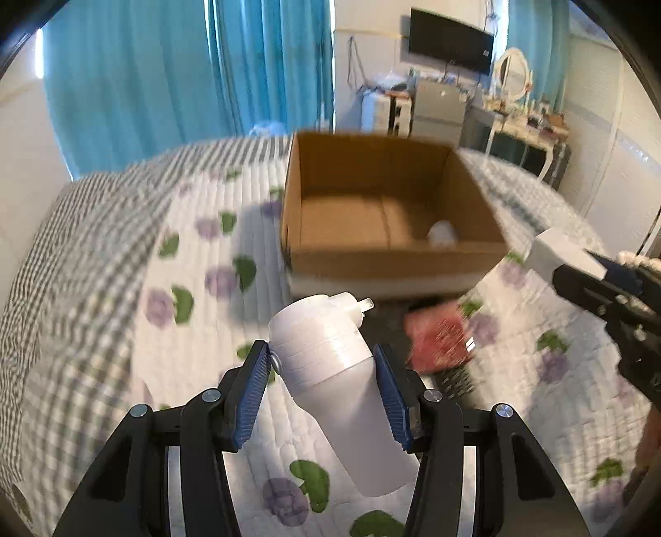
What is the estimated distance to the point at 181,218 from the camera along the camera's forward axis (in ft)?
1.031

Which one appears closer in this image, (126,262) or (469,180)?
(126,262)

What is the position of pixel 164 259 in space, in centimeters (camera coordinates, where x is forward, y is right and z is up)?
(25.7, -18.2, 2.7)

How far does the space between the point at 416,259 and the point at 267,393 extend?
17.6 centimetres

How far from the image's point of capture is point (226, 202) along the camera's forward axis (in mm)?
355

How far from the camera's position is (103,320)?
0.161 meters

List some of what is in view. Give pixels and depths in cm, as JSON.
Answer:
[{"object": "short nozzle", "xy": [331, 372], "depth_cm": 9.4}, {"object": "red patterned flat case", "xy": [440, 341], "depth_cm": 23.6}]

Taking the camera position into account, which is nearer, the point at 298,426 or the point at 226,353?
the point at 298,426

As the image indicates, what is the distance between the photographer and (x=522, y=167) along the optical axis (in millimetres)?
1663

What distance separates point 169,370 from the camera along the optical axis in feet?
0.590

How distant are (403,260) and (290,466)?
0.197 m

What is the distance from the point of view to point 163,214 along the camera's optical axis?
12.03 inches

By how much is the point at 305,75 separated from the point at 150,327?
84.29 inches

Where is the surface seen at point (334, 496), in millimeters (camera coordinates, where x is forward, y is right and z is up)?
(152, 11, -174)

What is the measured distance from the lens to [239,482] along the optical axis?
0.155 m

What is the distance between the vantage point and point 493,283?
274mm

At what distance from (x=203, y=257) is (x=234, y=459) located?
0.226 m

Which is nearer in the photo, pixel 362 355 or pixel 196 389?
pixel 362 355
